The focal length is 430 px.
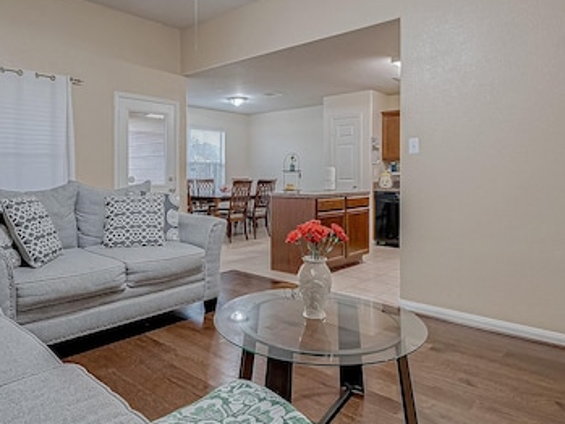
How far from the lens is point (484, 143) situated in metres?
3.06

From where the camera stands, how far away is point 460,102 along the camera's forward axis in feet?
10.3

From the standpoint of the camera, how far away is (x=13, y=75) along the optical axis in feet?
11.5

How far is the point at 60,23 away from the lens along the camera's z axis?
12.6 ft

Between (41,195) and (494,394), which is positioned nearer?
(494,394)

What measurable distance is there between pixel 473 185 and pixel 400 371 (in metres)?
1.89

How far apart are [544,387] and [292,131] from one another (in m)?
6.81

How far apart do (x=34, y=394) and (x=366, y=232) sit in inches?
184

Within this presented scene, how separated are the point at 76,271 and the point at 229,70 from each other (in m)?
3.21

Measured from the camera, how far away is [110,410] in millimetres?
1131

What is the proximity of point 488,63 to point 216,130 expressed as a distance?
637 centimetres

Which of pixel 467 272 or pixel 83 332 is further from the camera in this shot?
pixel 467 272

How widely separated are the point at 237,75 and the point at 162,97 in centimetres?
97

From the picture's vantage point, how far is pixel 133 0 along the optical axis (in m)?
4.02

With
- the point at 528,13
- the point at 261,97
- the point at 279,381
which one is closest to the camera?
the point at 279,381

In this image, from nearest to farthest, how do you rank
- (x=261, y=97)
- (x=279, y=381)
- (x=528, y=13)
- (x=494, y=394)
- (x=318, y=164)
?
(x=279, y=381)
(x=494, y=394)
(x=528, y=13)
(x=261, y=97)
(x=318, y=164)

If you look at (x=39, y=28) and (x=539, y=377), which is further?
(x=39, y=28)

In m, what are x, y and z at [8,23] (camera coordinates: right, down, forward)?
(-2.47, -1.70, 3.50)

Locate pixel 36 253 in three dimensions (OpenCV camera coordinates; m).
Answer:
(-1.47, 0.24, 2.47)

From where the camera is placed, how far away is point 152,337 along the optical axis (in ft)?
9.06

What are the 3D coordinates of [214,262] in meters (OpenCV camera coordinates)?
(-0.53, 0.37, 3.26)

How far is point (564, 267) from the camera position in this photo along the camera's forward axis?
2880 mm

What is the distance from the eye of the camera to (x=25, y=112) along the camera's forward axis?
3619 mm
